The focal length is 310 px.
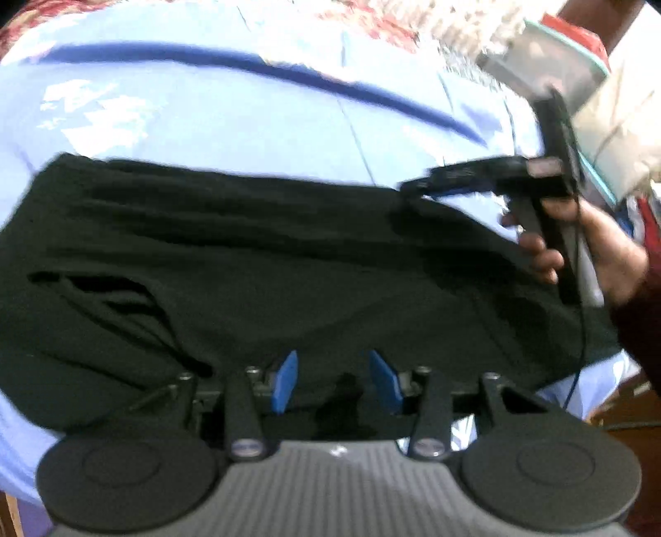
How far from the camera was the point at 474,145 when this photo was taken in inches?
23.53

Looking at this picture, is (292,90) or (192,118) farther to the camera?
(292,90)

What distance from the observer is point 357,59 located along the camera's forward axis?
1.534 ft

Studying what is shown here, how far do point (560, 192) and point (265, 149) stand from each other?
11.43 inches

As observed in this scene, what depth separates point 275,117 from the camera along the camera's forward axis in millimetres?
353

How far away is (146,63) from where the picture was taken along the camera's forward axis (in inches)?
12.84

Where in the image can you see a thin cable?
[583,330]

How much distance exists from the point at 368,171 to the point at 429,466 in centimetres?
35.0

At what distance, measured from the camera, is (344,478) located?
5.1 cm

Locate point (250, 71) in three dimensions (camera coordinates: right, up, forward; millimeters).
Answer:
(-143, 345, 400)

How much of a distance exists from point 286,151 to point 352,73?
0.28 m

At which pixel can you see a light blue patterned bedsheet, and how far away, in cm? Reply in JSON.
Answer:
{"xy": [231, 120], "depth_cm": 31.5}

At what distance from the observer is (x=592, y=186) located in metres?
0.62

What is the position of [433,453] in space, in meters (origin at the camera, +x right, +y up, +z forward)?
(0.021, -0.037, 0.057)

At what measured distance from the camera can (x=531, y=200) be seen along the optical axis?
215 millimetres

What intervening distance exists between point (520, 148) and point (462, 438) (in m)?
0.77

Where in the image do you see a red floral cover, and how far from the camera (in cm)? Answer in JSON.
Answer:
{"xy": [372, 20], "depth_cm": 59.8}

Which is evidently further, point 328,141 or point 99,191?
point 328,141

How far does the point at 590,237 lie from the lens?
20.6 centimetres

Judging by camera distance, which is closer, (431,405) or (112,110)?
(431,405)
